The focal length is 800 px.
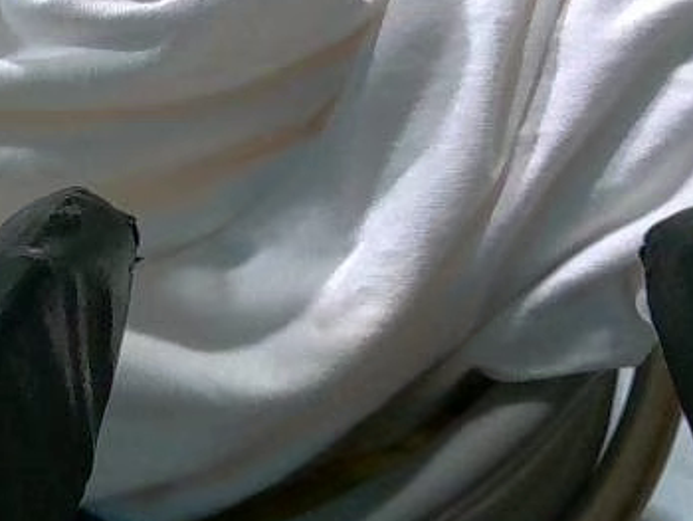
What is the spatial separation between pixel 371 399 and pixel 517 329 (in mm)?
34

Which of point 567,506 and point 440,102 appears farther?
point 567,506

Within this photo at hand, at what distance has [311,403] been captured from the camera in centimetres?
16.3

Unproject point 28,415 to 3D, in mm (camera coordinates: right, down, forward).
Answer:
(-28, 13, 70)

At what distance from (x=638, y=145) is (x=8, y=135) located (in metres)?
0.128

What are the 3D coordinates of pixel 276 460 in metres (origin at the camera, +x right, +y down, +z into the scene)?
(-0.015, 0.043, 0.176)

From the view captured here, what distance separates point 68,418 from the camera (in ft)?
0.260

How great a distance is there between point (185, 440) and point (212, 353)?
20 mm

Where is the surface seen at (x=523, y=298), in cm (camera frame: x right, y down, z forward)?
(3.7, 0.8, 17.0)

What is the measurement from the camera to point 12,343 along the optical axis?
0.220 ft

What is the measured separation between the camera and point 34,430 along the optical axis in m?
0.071

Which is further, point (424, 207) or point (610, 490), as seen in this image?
point (610, 490)

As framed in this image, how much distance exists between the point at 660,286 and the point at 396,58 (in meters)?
0.078

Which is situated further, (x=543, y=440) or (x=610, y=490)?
(x=610, y=490)

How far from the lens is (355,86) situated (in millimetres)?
158

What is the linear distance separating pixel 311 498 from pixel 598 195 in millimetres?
94

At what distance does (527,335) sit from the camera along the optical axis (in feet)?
0.570

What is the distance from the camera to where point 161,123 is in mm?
159

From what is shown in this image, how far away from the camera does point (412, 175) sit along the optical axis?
15.6cm

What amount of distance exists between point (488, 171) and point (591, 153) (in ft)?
0.074

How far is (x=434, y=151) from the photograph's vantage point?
6.15 inches
